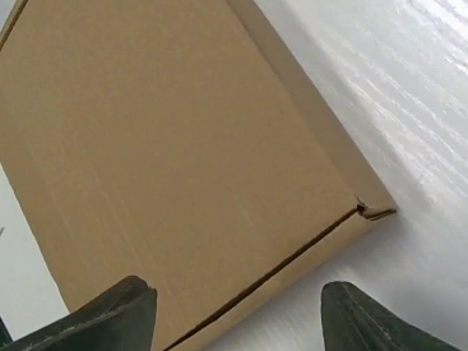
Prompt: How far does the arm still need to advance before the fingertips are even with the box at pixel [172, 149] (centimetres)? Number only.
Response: 8

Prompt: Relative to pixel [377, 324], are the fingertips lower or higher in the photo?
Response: Higher.

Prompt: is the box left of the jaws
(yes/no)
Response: Yes.

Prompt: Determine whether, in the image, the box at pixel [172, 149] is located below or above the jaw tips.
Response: Above.

